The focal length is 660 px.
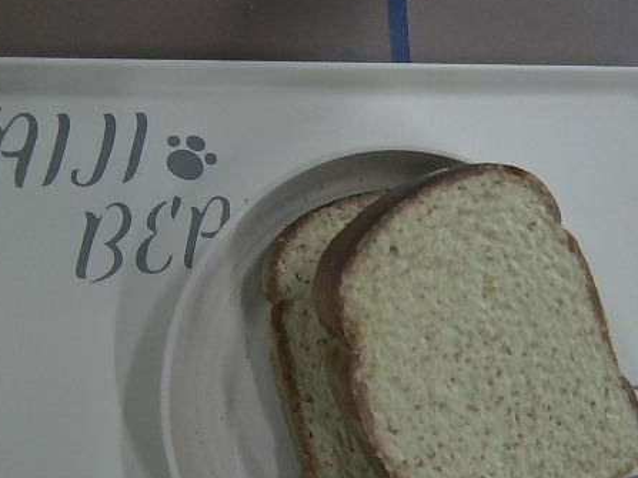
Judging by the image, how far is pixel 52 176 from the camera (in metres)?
0.260

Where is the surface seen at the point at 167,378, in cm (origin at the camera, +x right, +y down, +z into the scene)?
(-5.6, 5.2, 24.8)

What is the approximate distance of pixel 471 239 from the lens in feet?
0.788

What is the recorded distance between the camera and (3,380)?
0.244 m

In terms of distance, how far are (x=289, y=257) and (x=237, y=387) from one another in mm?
55

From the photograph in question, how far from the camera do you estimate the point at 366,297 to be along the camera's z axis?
0.741 feet

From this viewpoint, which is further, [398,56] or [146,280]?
[398,56]

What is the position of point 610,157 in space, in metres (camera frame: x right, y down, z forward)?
(0.155, -0.043, 0.348)

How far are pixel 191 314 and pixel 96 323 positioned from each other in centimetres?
3.7

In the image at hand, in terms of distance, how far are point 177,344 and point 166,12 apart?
14.1cm

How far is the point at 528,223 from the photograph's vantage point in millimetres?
249

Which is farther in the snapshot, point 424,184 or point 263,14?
point 263,14

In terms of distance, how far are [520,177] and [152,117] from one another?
0.149m

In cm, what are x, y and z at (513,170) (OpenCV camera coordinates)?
(7.3, -2.6, 24.7)

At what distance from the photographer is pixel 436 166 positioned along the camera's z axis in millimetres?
292

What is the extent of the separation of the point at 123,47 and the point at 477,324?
18.1 centimetres

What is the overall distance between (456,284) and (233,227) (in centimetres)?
8.7

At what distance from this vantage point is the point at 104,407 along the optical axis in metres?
0.253

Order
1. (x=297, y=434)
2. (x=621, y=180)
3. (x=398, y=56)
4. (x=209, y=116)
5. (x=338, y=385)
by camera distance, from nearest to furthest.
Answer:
(x=338, y=385) < (x=297, y=434) < (x=209, y=116) < (x=398, y=56) < (x=621, y=180)

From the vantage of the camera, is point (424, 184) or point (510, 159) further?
point (510, 159)

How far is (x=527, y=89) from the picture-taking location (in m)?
0.336

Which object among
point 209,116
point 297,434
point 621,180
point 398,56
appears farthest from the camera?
point 621,180

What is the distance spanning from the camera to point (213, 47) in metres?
0.289
